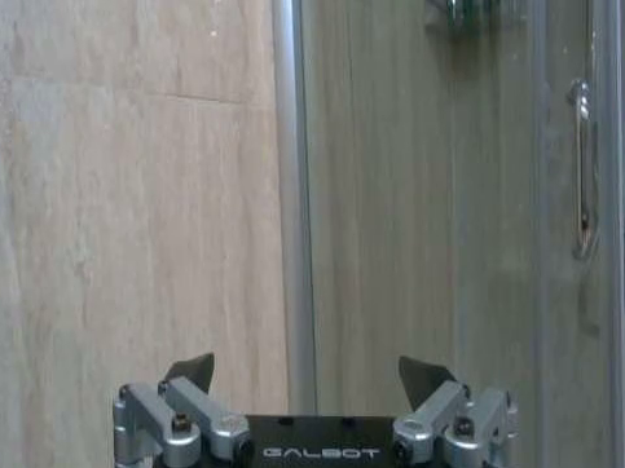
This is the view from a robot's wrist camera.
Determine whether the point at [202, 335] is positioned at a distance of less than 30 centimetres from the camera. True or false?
False.
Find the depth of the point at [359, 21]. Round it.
Estimated at 65 centimetres.
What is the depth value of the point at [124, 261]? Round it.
Its depth is about 50 centimetres.
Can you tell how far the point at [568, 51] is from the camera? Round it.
51 centimetres.
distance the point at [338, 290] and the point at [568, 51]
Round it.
Estimated: 39 centimetres.
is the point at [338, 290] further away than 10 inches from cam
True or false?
True.
